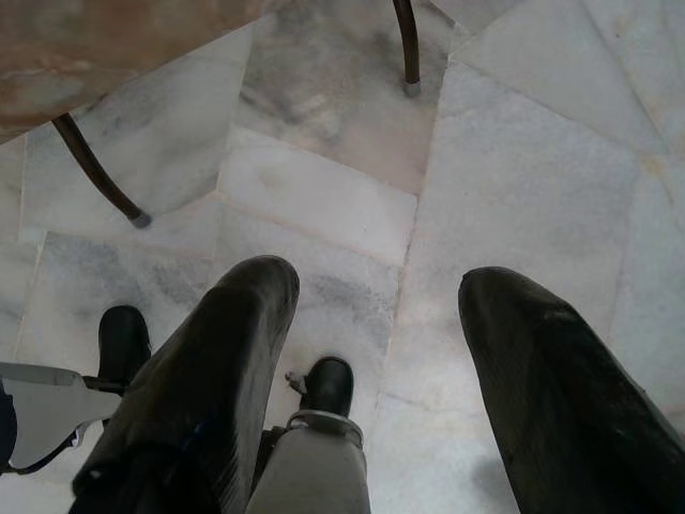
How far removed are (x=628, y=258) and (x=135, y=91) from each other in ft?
2.670

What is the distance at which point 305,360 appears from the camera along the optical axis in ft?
2.101

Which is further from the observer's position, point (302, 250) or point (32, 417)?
point (302, 250)

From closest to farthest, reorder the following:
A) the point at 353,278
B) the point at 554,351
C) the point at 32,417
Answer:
the point at 554,351, the point at 32,417, the point at 353,278

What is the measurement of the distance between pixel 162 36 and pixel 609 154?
648 mm

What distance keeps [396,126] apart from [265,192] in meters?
0.228

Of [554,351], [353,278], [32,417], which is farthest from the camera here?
[353,278]

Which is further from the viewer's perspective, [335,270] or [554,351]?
[335,270]

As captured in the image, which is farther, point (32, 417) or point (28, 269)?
point (28, 269)

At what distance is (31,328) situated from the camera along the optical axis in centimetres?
65.1

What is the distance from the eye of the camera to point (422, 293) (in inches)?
25.43

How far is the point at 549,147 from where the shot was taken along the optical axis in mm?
668

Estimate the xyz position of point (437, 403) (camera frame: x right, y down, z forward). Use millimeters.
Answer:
(140, 218, 631)

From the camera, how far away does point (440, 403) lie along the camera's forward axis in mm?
631

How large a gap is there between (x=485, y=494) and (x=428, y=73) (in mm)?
642

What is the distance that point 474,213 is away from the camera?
2.156 feet

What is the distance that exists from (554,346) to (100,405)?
1.731 feet

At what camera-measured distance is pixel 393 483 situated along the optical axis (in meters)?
0.620

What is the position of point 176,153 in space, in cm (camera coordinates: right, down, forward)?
(-26.0, -15.9, 67.0)

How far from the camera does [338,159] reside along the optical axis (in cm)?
66.7

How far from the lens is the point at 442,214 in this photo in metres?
0.657

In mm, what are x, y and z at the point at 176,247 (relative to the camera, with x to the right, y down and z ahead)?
(-254, -11, 656)

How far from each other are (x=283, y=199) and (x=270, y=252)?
8.3cm
